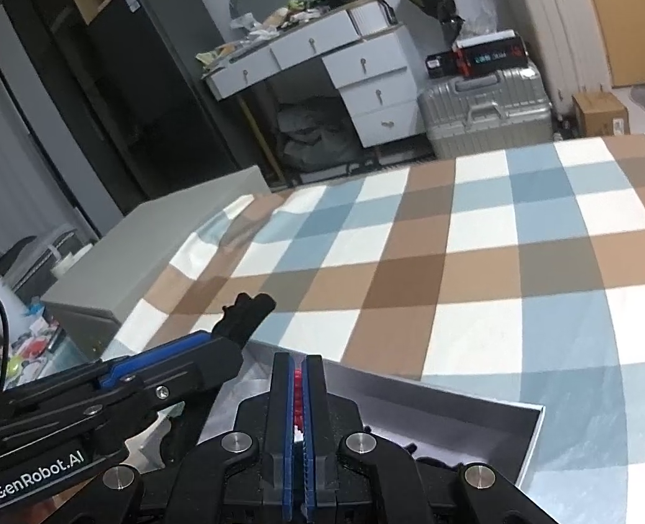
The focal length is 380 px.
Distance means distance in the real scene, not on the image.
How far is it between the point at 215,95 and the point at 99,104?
979 mm

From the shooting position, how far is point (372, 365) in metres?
0.255

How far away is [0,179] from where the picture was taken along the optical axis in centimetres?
232.4

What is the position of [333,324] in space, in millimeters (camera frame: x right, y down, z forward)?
(9, 50, 308)

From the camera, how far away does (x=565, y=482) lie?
0.444 feet

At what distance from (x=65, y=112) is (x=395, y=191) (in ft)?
9.171

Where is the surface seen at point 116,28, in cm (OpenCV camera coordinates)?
(-109.4, -128.2, 157.1)

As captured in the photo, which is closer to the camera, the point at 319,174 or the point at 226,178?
the point at 226,178

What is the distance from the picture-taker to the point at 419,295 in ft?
0.959

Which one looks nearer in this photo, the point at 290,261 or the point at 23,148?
the point at 290,261

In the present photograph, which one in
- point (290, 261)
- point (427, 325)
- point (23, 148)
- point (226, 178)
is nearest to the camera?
point (427, 325)

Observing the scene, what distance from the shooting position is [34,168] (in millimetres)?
2576

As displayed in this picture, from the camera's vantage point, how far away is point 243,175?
63.5 centimetres

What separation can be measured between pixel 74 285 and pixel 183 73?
59.68 inches

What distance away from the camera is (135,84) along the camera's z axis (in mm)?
1809

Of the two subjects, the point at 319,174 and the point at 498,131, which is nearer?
the point at 498,131

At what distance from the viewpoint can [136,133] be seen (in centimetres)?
213.0

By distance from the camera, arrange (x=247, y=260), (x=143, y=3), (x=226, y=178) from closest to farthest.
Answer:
(x=247, y=260), (x=226, y=178), (x=143, y=3)

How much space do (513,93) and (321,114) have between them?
1.035 meters

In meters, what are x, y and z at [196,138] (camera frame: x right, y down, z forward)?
(-0.682, -0.681, 1.938)

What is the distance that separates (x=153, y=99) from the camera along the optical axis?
1.840m

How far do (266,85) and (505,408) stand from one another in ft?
7.297

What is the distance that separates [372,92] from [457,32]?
20.53 inches
